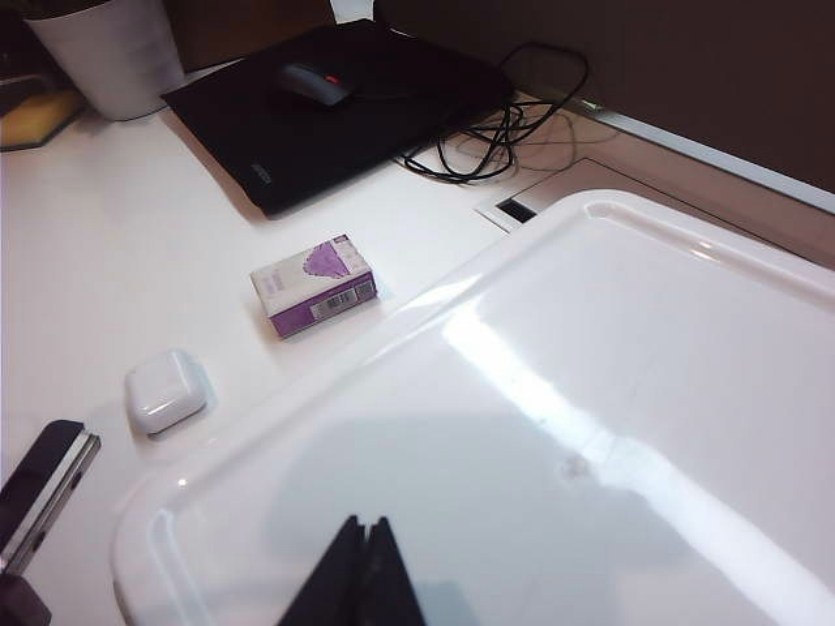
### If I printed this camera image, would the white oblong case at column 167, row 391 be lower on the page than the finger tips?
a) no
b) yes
a)

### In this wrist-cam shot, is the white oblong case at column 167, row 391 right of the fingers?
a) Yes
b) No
b)

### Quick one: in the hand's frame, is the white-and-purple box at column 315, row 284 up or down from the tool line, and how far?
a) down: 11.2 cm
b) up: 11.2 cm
a)

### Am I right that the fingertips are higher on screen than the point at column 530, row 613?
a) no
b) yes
b)

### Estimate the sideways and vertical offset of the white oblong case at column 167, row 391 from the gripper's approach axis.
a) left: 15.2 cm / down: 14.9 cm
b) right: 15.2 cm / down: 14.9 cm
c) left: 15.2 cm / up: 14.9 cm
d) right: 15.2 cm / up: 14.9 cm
a)

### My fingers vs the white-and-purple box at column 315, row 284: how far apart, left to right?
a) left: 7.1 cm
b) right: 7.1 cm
a)

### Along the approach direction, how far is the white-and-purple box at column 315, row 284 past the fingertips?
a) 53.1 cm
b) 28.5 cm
b)

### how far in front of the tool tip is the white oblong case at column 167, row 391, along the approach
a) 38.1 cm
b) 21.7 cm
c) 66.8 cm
b)

